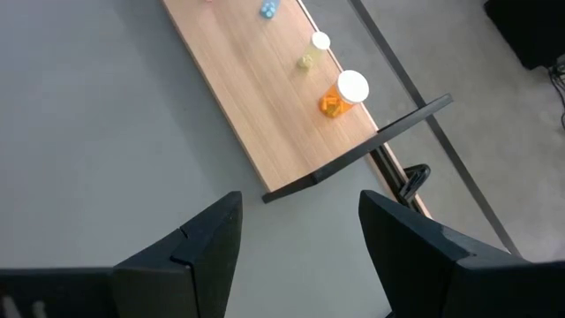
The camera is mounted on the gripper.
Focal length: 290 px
The pale yellow bottle at column 319, row 45 is, relative to the gripper in this image, on the right.
The vertical direction in the image that takes the gripper away from the white cap at column 351, row 82 is down.
best vertical move in the frame to get away from the pale yellow bottle at column 319, row 45: down
Best lateral move for the gripper to clear the white cap at column 351, row 82: left.
